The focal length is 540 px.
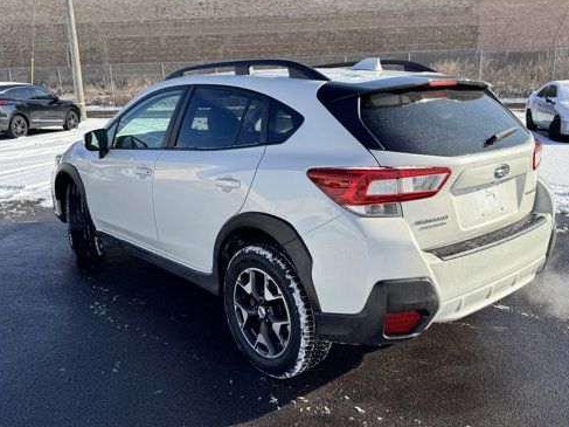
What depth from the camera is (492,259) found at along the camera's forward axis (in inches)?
118

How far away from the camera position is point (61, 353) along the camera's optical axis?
3.54 meters

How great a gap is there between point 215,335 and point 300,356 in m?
0.97

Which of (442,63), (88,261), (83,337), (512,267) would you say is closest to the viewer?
(512,267)

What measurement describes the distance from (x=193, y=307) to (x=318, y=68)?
2.04 meters

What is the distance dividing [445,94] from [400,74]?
1.23 ft

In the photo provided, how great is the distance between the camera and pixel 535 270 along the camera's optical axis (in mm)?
3468

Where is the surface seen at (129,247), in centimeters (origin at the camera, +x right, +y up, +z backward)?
(-126, -27, -440)

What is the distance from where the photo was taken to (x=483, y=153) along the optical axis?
3.01 m

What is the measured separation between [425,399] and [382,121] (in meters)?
1.54

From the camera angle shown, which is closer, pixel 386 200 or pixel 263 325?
pixel 386 200

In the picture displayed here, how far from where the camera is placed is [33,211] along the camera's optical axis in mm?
7343

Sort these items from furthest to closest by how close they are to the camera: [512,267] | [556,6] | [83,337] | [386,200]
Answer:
[556,6] → [83,337] → [512,267] → [386,200]

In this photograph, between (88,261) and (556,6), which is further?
(556,6)

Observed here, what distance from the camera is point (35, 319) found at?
4.05 meters

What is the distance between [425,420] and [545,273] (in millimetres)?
2588

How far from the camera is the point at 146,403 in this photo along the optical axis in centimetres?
300

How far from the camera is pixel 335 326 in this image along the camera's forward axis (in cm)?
282

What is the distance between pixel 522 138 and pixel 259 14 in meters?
35.6

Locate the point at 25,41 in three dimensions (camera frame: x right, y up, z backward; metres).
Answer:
(-18.73, 12.40, -39.05)

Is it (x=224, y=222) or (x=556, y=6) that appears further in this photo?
(x=556, y=6)

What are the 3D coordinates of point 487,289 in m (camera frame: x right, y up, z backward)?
(1.12, -0.42, -3.01)

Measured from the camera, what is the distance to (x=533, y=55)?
27892 mm
